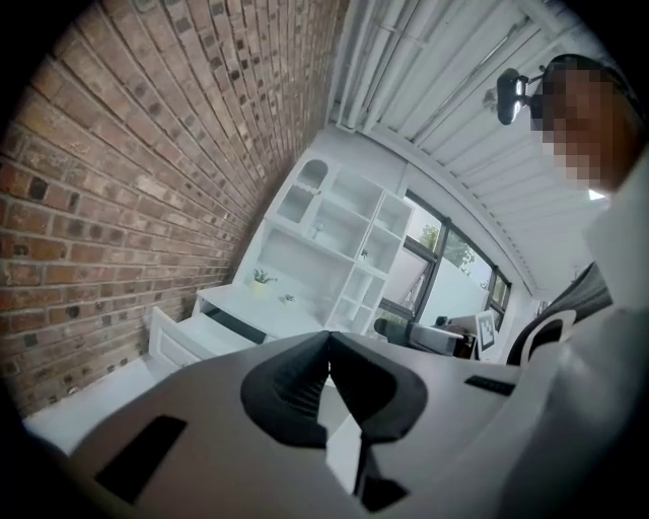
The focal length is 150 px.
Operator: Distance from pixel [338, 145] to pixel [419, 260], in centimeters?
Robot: approx. 172.8 centimeters
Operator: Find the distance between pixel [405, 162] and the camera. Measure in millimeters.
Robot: approx. 1535 millimeters
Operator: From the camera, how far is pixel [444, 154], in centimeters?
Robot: approx. 132.2 centimeters
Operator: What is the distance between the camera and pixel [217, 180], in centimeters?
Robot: approx. 55.5 centimeters
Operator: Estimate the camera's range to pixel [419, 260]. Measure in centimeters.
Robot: approx. 186.5 centimeters
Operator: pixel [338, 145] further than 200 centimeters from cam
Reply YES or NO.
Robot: NO
